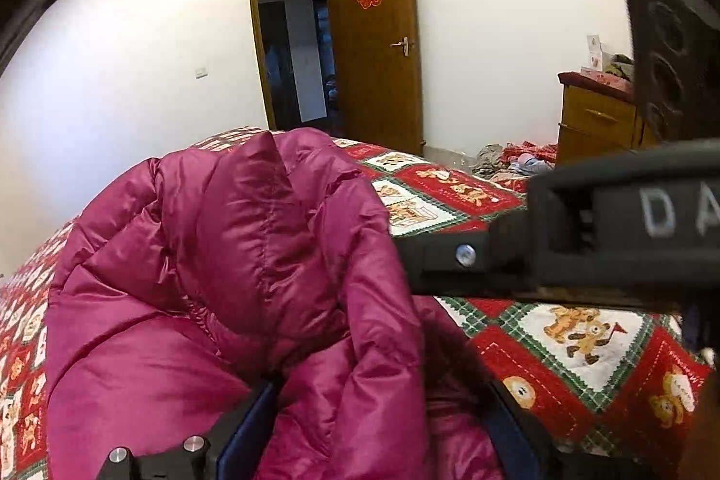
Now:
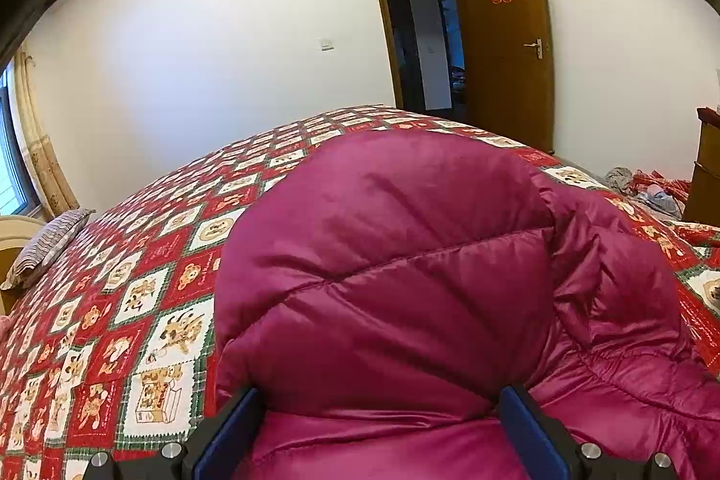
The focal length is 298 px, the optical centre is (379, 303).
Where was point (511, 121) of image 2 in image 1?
[381, 121]
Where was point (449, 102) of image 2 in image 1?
[324, 112]
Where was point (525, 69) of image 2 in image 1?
[393, 67]
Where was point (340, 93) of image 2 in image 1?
[210, 120]
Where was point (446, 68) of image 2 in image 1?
[320, 78]
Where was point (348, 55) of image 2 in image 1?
[217, 80]
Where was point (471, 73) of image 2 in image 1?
[342, 79]
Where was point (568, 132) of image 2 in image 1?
[438, 123]
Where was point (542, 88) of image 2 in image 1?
[409, 83]
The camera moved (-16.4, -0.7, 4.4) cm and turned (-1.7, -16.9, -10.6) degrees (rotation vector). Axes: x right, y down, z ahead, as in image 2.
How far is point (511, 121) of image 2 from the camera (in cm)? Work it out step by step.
Same point in image 1: (381, 121)
Lens distortion: too large to triangulate
Depth by eye ≈ 198.8 cm
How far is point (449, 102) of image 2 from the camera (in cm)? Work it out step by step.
Same point in image 1: (324, 112)
Lens distortion: too large to triangulate
Depth by eye ≈ 339.5 cm
